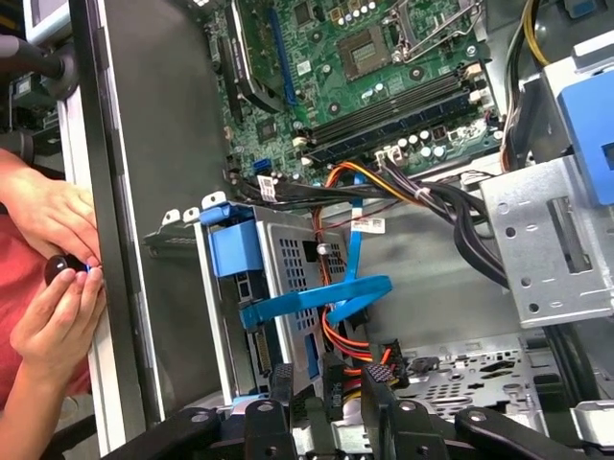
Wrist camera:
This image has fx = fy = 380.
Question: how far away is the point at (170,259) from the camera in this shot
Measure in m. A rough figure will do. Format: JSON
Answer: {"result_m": 0.29}

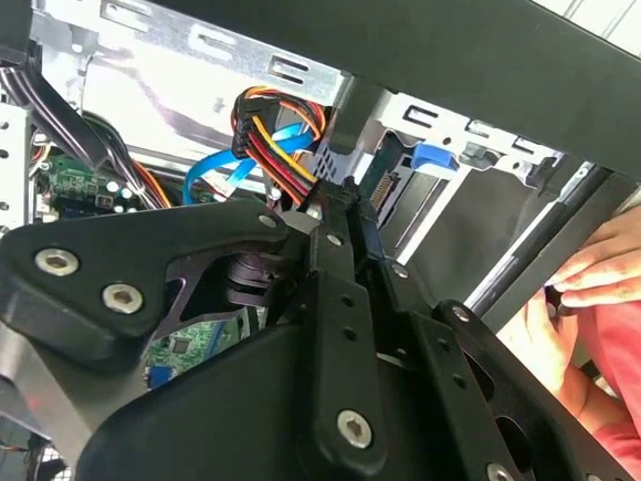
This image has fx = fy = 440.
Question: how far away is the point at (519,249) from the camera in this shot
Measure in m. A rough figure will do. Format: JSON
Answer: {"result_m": 0.20}

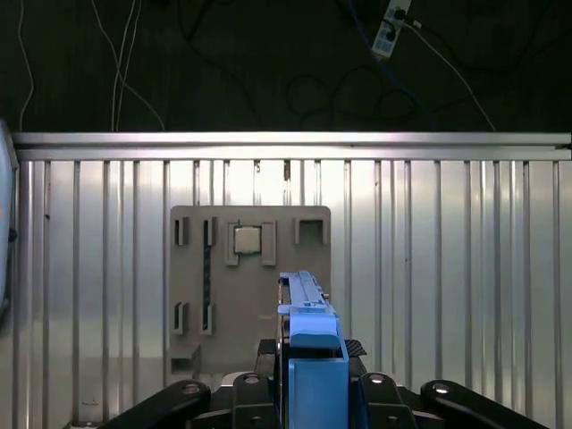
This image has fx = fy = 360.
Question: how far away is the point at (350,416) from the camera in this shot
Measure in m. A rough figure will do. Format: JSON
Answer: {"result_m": 0.12}

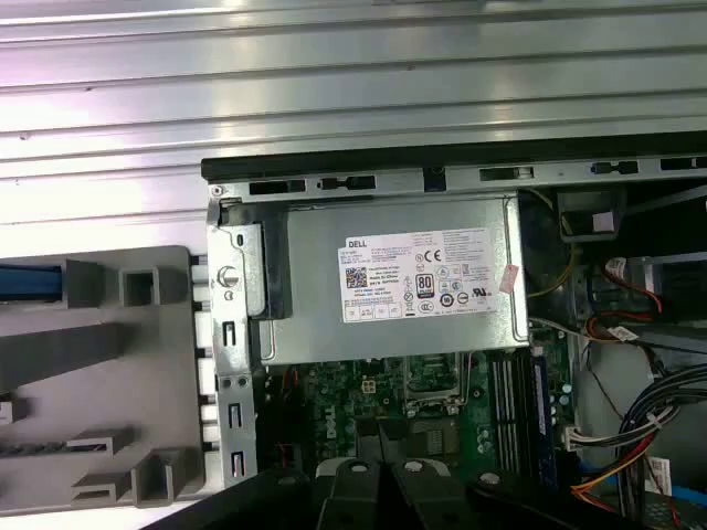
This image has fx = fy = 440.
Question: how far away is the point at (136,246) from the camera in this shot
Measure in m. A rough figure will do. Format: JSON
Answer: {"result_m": 0.37}

